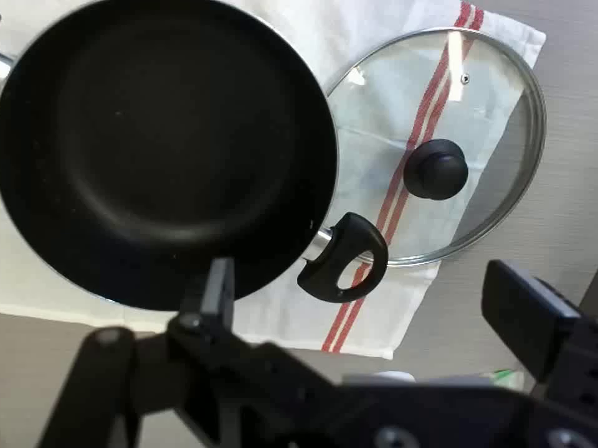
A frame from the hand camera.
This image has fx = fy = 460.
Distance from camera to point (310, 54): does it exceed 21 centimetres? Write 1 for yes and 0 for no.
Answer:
1
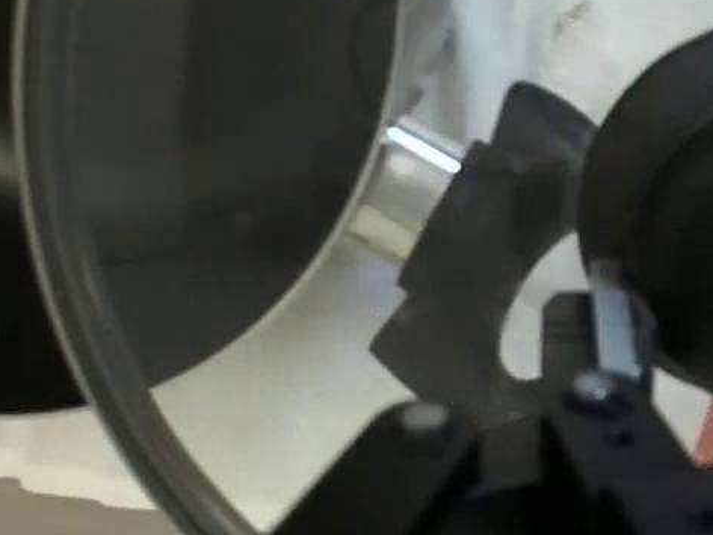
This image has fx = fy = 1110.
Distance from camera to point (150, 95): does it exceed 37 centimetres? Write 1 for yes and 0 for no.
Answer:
0
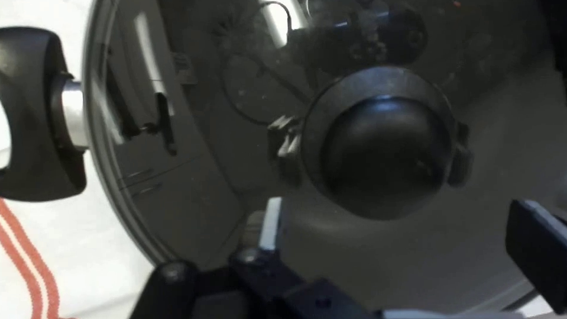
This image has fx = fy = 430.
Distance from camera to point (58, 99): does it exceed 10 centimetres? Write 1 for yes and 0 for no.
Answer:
1
